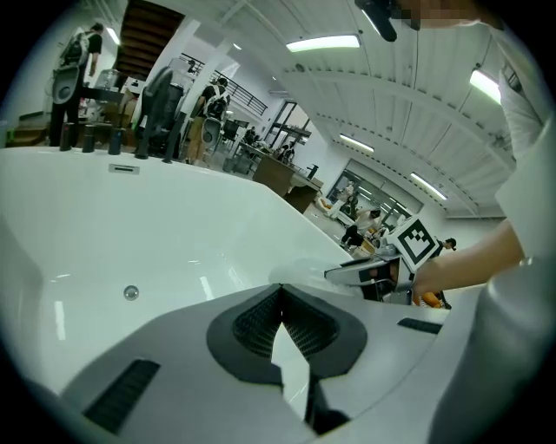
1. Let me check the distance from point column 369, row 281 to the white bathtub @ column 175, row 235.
67.9 centimeters
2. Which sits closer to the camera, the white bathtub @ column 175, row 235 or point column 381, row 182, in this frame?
the white bathtub @ column 175, row 235
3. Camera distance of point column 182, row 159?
187.2 centimeters
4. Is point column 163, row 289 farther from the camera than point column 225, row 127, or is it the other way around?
point column 225, row 127
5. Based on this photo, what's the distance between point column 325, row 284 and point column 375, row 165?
608.9 centimeters
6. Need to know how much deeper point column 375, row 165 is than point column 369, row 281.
416.3 centimeters
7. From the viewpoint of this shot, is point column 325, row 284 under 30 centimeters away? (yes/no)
yes
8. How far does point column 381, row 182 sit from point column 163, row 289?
640.9 centimeters
